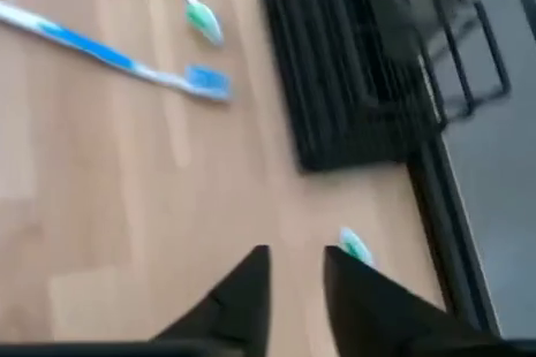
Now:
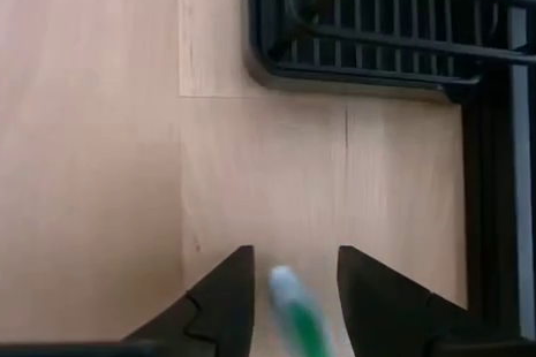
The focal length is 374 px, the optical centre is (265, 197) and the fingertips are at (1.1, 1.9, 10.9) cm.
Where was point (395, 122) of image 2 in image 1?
[375, 177]
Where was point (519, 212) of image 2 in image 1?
[440, 216]
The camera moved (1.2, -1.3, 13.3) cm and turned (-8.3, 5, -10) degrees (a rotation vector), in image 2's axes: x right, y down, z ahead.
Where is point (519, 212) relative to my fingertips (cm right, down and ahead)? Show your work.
Same point in image 1: (440, 216)
Lens distortion: small
Without the rotation = (440, 216) rotated by (8.3, -5, 10) degrees = (400, 189)
Shift in x = 400 − 519 = -119 px
Pixels from centre = 400 − 265 = 135 px
Depth = (focal length × move right − pixels from centre × move ahead) ÷ shift = (374 × 1.2 − 135 × 13.3) ÷ (-119) = (448.8 − 1795.5) ÷ (-119) = -1346.7 ÷ (-119) = 11.3 cm
Right of the camera = (x − centre x) × depth ÷ focal length = (519 − 265) × 11.3 ÷ 374 = 7.7 cm
Down from the camera = (y − centre y) × depth ÷ focal length = (212 − 197) × 11.3 ÷ 374 = 0.5 cm
Offset = (right, down, depth) − fingertips = (7.7, 0.5, 11.3) − (1.1, 1.9, 10.9) = (6.6, -1.4, 0.4) cm
If I closed now, would that point be between the fingertips? no
